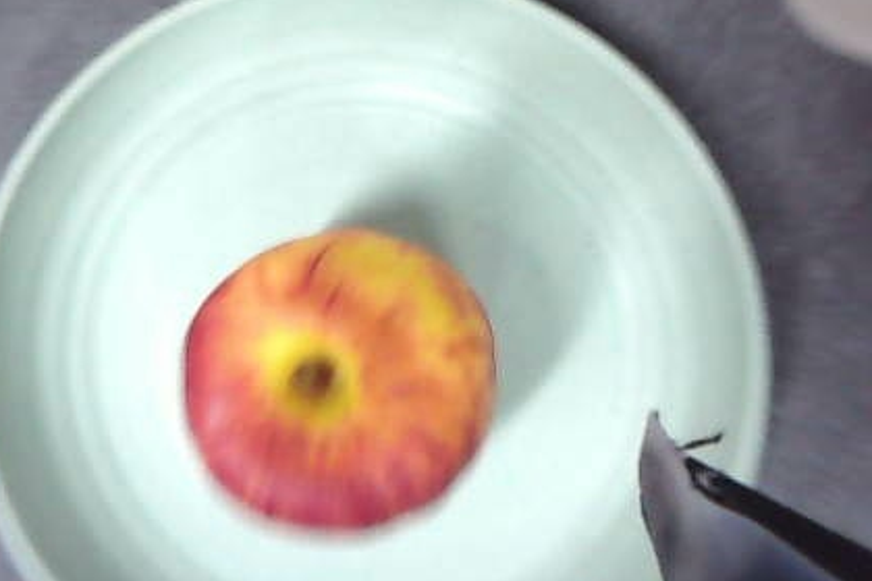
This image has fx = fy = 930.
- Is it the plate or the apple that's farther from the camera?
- The plate.
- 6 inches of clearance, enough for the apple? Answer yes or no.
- Yes.
